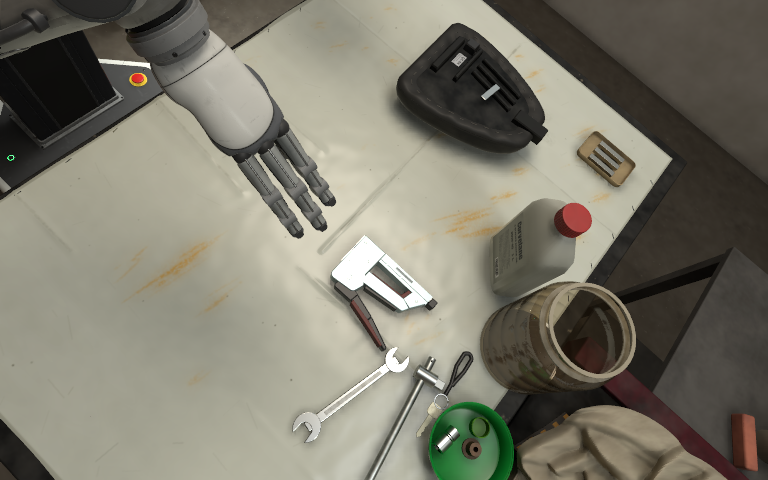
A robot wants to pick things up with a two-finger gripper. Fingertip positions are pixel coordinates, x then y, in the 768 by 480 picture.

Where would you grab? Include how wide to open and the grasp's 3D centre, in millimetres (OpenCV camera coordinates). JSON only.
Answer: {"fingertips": [[367, 303], [403, 266]], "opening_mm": 88, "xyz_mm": [3, 74, 771]}

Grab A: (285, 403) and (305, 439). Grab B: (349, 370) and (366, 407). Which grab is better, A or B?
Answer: B

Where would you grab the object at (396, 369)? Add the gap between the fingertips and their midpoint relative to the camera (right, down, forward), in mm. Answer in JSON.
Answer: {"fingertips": [[345, 381], [360, 403]], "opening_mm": 38, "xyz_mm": [-47, 230, 706]}

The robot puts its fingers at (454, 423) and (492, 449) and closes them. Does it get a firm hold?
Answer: Yes

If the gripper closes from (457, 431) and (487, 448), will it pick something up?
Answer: Yes

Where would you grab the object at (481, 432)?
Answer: [[459, 430], [488, 445]]

